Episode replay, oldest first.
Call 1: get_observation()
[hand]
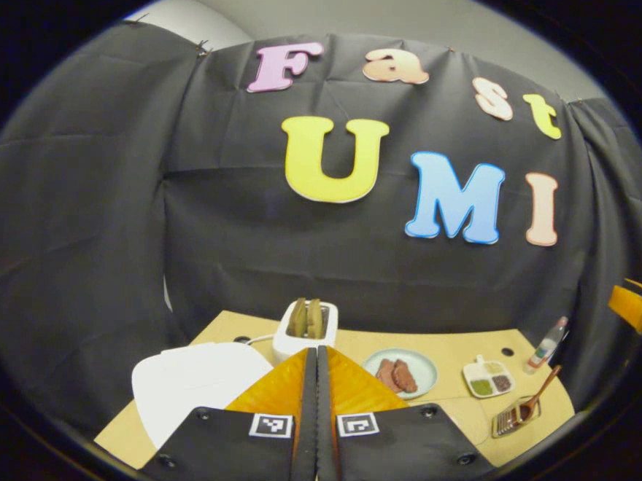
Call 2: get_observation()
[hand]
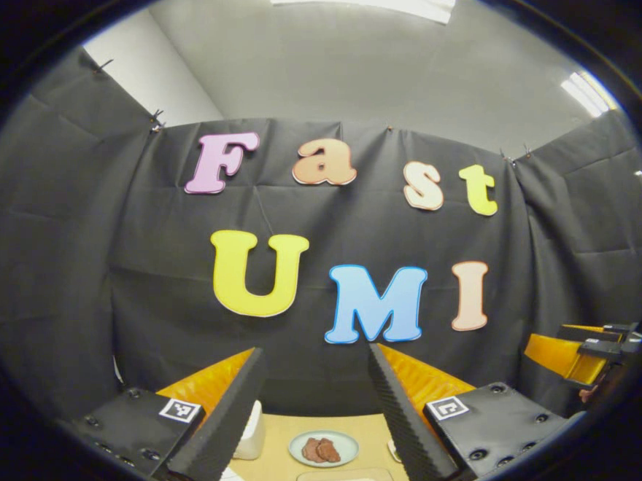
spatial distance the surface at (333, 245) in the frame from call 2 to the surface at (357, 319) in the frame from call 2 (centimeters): 30.9
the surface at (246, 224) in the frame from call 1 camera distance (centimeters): 78.5
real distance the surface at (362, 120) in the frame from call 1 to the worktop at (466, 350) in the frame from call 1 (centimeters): 95.9
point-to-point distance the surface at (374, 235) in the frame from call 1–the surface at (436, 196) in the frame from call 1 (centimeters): 25.6
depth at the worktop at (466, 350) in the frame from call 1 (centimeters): 59.8
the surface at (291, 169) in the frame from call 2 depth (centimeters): 90.0
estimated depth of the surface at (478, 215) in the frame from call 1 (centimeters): 67.1
